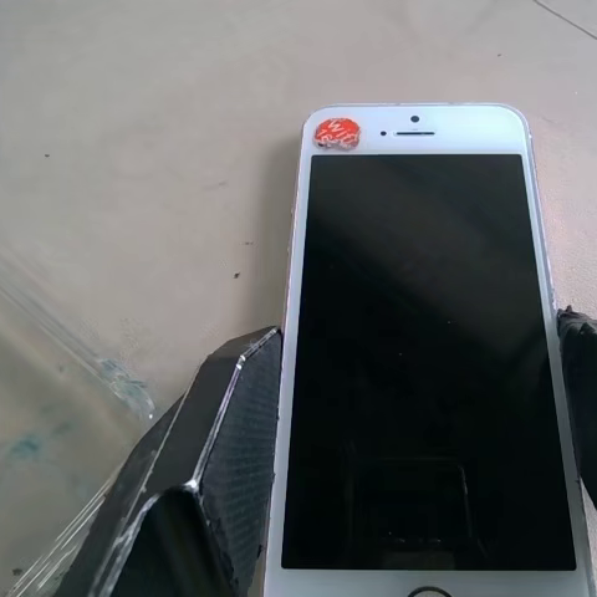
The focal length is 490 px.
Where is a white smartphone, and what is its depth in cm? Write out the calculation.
Pixel: (419, 361)
Edge pixels: (282, 350), (559, 350)
Span in the image = 559 - 282 = 277 px
True span ≈ 5.4 cm
Depth = focal length × true span / span in the image = 490 × 5.4 / 277 = 9.6 cm
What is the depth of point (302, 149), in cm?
11.9
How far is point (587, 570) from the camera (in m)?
0.078
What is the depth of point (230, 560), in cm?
6.5
